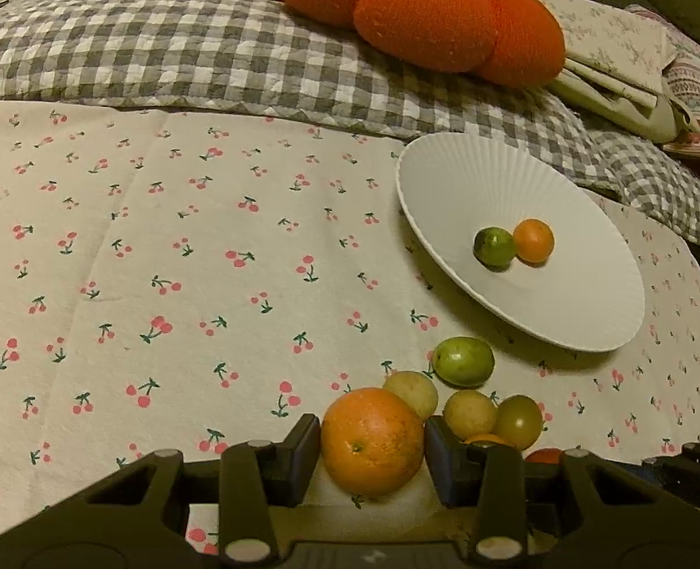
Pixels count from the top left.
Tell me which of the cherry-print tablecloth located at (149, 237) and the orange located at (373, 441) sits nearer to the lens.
The orange.
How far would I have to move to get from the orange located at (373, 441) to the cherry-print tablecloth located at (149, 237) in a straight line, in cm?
18.7 cm.
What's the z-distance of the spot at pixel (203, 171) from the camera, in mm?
292 mm.
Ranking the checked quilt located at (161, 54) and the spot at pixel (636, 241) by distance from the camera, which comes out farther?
The spot at pixel (636, 241).
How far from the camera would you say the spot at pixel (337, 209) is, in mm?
294 mm.
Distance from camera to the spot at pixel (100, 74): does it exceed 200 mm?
Yes.
